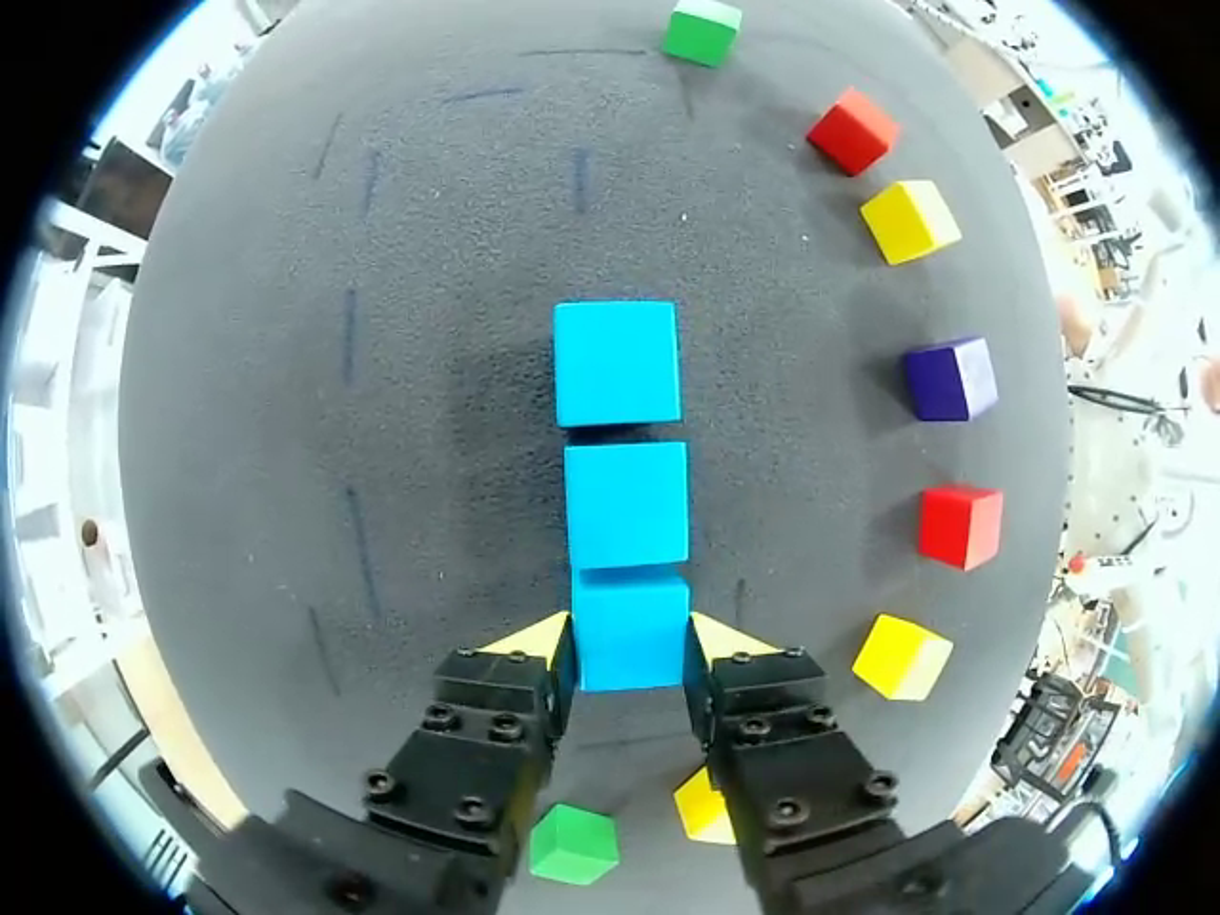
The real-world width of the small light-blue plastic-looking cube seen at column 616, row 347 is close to 2.9 cm.
